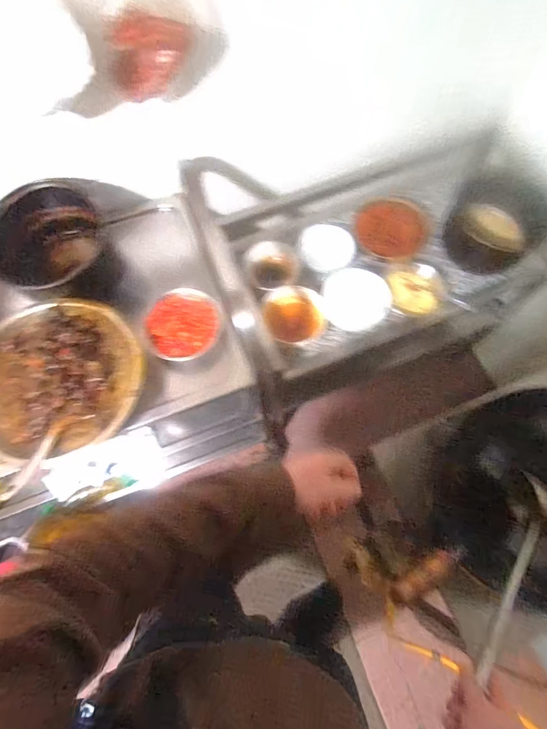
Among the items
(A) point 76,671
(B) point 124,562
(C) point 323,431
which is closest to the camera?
(A) point 76,671

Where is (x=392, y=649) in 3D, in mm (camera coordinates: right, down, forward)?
(385, 918, 1190)

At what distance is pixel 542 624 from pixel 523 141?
1530 millimetres

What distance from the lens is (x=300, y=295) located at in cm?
88.4

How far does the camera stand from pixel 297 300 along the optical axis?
2.903 feet

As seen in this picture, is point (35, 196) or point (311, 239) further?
point (311, 239)

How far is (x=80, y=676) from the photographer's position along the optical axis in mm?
265

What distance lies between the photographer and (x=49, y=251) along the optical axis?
31.39 inches

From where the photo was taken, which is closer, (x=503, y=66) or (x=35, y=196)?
(x=35, y=196)

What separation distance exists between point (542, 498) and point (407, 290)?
0.51 metres

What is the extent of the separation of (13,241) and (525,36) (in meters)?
1.22

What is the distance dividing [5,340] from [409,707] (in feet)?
4.83

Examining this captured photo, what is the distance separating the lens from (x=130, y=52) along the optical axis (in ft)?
1.97

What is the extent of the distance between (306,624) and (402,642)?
31.1 cm

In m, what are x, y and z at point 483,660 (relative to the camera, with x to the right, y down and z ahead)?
(0.294, 0.414, 0.514)

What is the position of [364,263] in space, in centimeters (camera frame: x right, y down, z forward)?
(22.0, -24.3, 93.0)

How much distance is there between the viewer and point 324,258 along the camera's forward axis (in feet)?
2.99

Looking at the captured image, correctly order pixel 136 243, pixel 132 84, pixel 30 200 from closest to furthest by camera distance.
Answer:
pixel 132 84, pixel 30 200, pixel 136 243

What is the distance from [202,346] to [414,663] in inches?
47.34

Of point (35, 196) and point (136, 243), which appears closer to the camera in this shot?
point (35, 196)

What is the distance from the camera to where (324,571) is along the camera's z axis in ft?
4.24

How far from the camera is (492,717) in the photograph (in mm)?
437

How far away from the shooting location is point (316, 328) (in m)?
0.88
